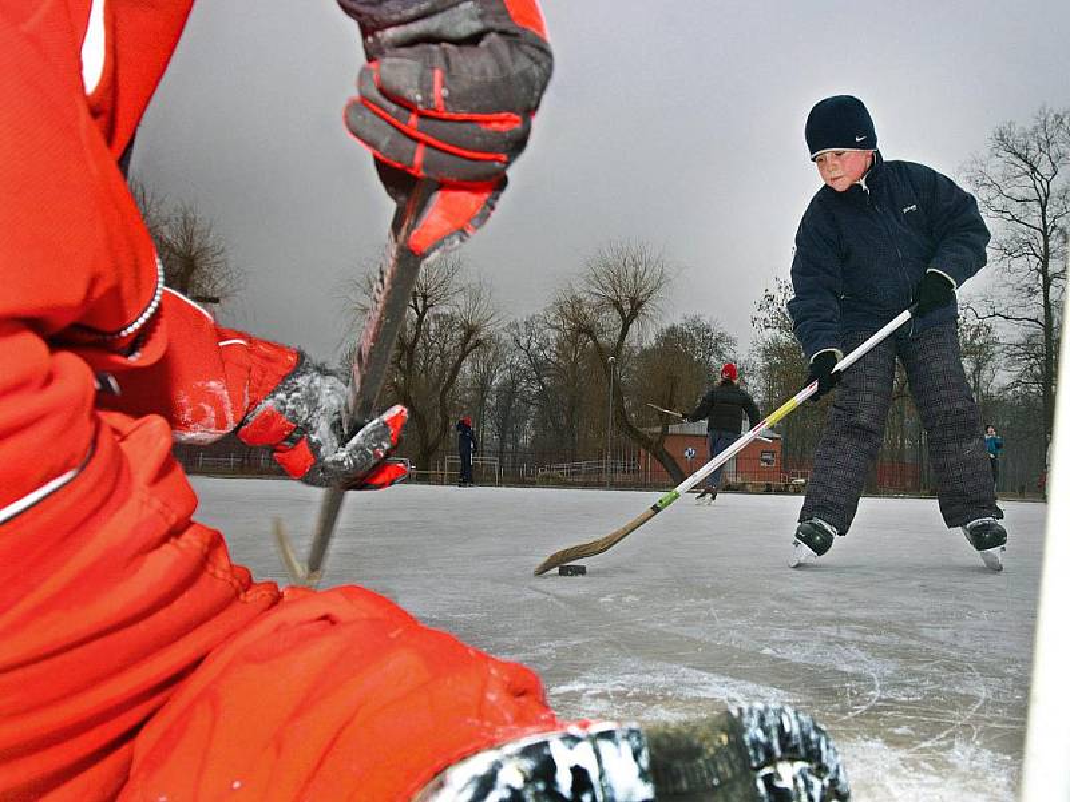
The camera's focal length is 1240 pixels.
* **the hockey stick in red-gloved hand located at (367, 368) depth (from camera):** 1.39 metres
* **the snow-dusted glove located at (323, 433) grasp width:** 0.12 metres
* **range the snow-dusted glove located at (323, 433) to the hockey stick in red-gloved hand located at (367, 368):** 0.10 metres
